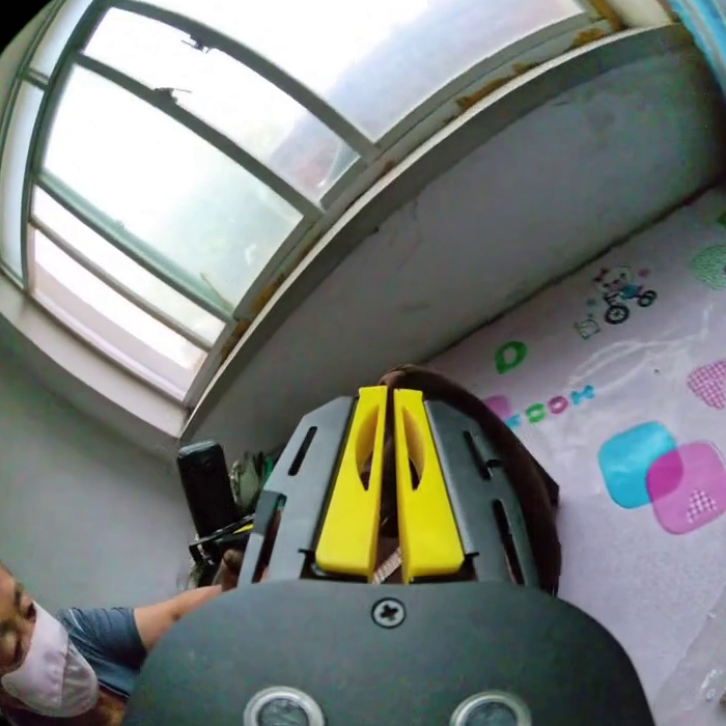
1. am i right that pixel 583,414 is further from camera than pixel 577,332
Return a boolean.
false
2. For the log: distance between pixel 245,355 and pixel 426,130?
82.1 centimeters
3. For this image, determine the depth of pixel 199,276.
97.0 centimeters
